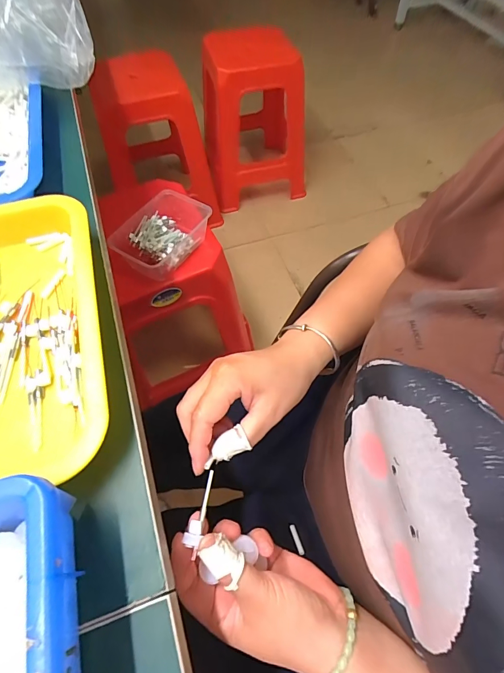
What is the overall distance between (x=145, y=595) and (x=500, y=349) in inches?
9.76

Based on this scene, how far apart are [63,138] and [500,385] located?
20.76 inches

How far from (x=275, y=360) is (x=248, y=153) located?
1499 millimetres

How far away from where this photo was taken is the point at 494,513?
0.187m

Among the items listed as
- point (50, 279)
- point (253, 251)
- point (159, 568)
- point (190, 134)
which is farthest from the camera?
point (253, 251)

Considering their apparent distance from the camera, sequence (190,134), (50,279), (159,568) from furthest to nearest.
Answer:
(190,134) > (50,279) > (159,568)

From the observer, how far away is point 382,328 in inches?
10.45

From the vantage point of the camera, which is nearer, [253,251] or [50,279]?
[50,279]

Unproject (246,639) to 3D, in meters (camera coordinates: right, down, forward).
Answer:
(-0.004, 0.210, 0.250)

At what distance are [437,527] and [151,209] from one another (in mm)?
662

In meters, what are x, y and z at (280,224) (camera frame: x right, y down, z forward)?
(0.105, -0.409, 1.320)

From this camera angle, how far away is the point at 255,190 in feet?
4.441

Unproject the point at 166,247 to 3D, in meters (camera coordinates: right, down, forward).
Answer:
(-0.152, -0.158, 0.645)

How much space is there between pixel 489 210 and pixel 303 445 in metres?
0.338

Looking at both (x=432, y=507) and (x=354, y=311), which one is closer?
(x=432, y=507)

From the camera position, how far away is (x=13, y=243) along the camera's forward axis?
0.343 m

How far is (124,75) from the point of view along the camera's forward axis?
102.8 centimetres

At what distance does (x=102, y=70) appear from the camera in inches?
37.86

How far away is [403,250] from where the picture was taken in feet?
1.216

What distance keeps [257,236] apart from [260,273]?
0.515 ft

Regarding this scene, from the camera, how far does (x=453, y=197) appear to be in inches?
10.02

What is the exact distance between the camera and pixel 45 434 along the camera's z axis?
0.822ft

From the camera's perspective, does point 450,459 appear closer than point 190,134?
Yes
